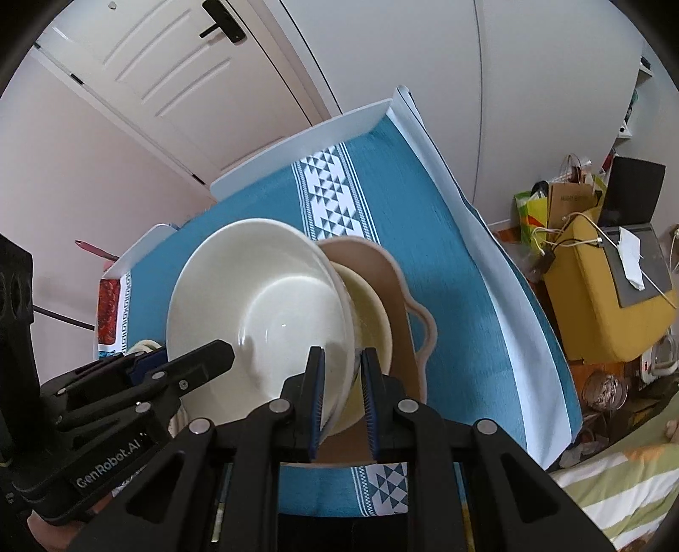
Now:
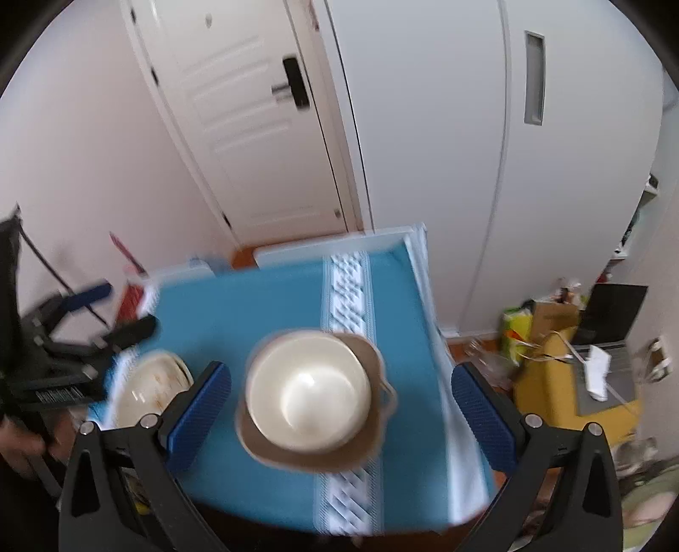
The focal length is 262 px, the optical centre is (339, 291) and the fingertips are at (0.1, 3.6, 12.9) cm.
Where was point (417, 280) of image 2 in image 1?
[416, 153]
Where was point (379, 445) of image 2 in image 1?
[424, 400]
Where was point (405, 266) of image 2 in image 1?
[395, 142]
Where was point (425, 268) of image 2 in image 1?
[425, 136]
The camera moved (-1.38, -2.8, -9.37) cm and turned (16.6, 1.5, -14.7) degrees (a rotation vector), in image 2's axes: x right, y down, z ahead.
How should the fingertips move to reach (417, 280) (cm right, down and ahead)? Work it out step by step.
Match in image 1: (416, 153)
Lens distortion: too large to triangulate
Depth: about 33.7 cm
Right of the camera: about 10.4 cm
Down from the camera: about -1.5 cm
Offset = (right, down, depth) - fingertips = (10.4, -1.5, 33.7) - (0.1, 3.6, 12.9) = (10.3, -5.1, 20.8) cm
Would the fingertips close on that exact spot? no
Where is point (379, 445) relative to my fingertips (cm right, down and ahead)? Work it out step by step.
Match in image 1: (424, 400)
Lens distortion: too large to triangulate
Depth: about 23.8 cm
Right of the camera: about 4.2 cm
Down from the camera: about 16.3 cm
Offset = (right, down, depth) - fingertips = (4.2, 16.3, 23.8) - (0.1, 3.6, 12.9) = (4.1, 12.7, 10.9) cm
Would the fingertips close on that exact spot? no
